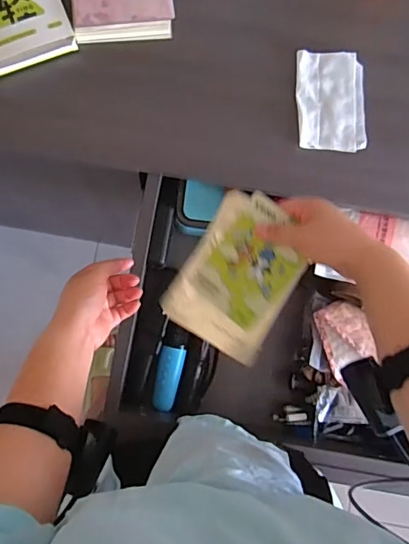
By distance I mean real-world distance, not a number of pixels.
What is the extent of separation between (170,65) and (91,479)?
526mm

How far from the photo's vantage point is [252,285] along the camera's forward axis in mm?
521

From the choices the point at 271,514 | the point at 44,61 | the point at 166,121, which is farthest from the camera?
the point at 166,121

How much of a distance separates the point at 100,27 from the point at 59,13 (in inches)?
2.28

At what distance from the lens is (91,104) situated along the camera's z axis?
63.6 cm

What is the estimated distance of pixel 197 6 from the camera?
0.653 meters

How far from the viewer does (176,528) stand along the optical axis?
12.39 inches

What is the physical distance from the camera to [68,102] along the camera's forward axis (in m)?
0.625

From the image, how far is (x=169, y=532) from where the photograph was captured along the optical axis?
1.011ft

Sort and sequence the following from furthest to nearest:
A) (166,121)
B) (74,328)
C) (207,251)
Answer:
(166,121) > (207,251) > (74,328)

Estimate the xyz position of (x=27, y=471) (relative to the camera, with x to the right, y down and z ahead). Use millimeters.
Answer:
(-147, 164, 398)

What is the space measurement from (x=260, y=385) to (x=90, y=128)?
1.438 ft

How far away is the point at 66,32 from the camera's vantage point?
0.610 meters

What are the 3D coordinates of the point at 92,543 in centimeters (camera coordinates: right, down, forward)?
(-6.7, 15.9, 28.9)

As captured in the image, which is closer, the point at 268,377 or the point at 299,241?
the point at 299,241

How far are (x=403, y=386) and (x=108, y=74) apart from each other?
1.709 feet

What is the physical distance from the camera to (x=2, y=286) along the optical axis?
1491 mm

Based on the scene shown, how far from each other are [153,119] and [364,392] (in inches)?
17.38

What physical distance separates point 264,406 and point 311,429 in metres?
0.073

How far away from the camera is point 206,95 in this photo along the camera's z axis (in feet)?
2.179

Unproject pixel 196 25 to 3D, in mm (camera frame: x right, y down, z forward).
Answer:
(-12, -347, 650)

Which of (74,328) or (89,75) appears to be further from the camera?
(89,75)

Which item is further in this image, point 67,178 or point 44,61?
point 67,178
